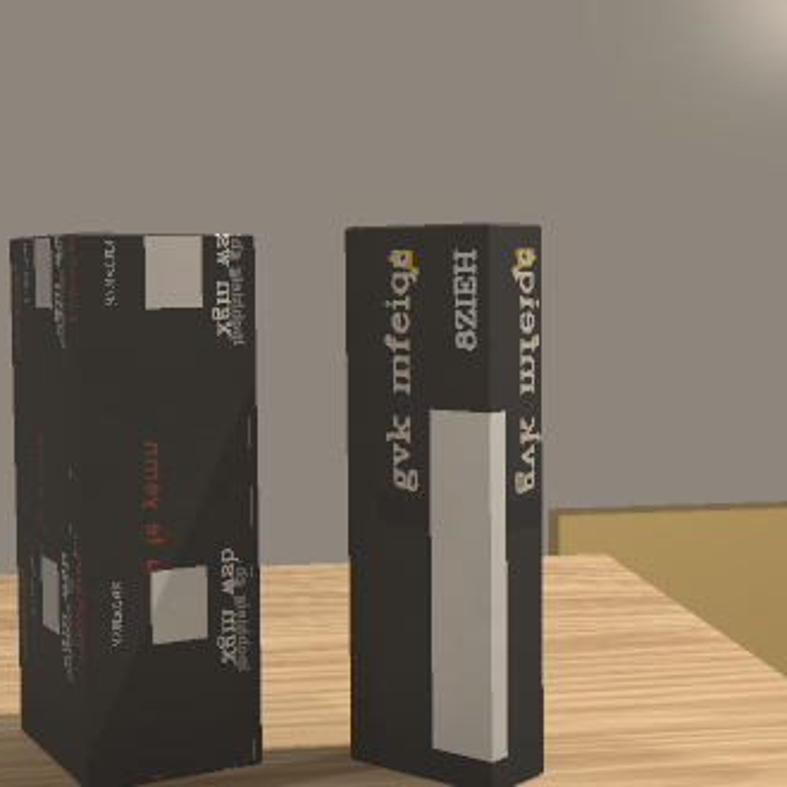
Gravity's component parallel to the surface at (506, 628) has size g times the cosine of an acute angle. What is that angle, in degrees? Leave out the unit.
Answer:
0
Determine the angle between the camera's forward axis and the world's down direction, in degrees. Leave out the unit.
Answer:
86
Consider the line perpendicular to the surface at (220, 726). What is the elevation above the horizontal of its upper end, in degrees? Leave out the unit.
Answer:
0
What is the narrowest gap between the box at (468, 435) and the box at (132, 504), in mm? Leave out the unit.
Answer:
25
